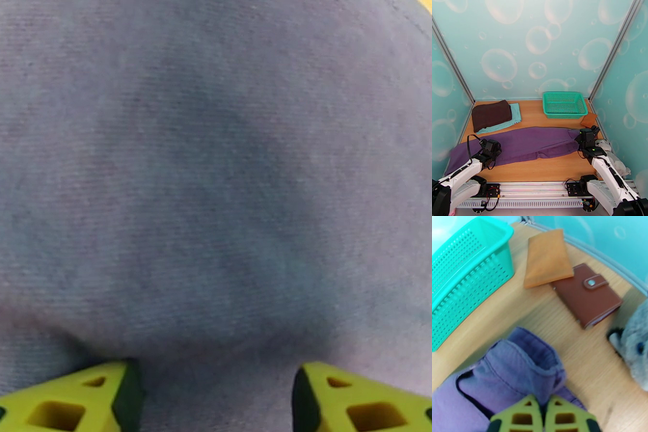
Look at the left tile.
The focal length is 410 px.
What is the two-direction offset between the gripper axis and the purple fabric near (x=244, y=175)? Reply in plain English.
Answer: About 4 mm right and 40 mm up.
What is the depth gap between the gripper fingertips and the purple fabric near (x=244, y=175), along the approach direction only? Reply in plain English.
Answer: I'd say 33 mm.
